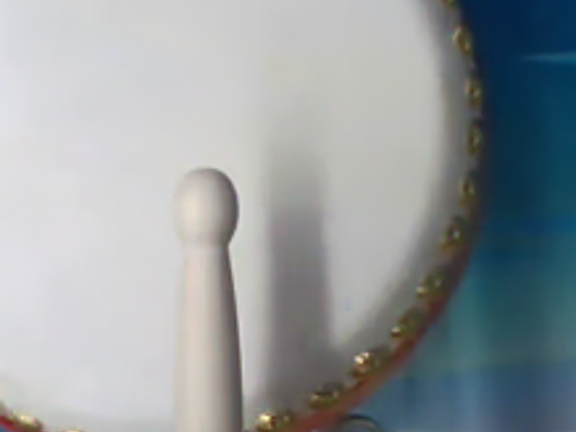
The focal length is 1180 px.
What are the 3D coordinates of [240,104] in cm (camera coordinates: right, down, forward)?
(-1.2, -2.7, 29.1)

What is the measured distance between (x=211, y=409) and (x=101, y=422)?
12.9cm

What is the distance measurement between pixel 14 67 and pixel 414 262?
11.0 cm

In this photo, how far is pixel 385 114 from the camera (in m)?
0.293

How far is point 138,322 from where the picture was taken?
0.948ft

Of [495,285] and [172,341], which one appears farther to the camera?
[495,285]

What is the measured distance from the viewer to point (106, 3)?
29.3cm

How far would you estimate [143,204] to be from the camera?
29.0 cm

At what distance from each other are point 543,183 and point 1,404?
0.205 metres

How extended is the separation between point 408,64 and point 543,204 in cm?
13.1

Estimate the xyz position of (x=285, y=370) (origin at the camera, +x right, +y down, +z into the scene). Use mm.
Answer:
(-1, 38, 291)

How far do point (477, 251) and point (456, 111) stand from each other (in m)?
0.119

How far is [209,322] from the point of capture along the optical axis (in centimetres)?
17.4

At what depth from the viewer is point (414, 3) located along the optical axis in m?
0.295

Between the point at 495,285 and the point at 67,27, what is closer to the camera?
the point at 67,27

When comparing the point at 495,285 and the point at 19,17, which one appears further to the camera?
the point at 495,285

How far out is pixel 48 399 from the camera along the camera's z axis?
0.947ft

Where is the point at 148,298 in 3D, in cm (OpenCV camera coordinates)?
(-3.4, 2.0, 28.9)

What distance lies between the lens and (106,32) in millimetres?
292

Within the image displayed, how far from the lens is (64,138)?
29.1cm

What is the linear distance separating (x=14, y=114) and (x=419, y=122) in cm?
10.0
